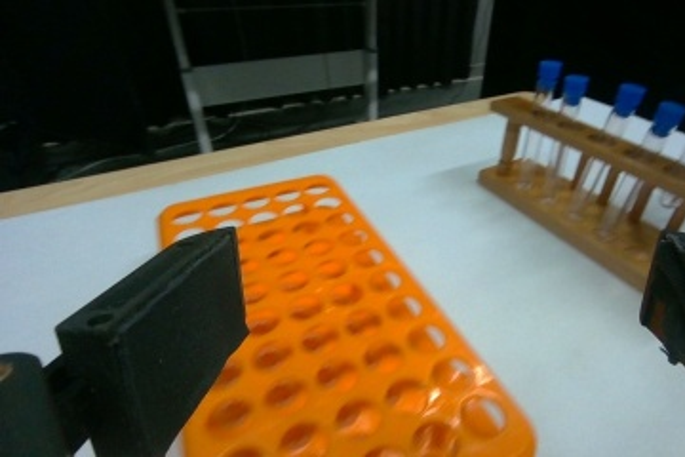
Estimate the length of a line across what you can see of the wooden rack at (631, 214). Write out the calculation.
Real span ~ 8.9 cm
Opposite edges: (609, 269), (656, 155)
Span in pixels = sqrt((656 - 609)**2 + (269 - 155)**2) = 123 px
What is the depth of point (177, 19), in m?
1.404
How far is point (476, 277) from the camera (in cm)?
30.9
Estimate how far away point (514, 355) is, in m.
0.252
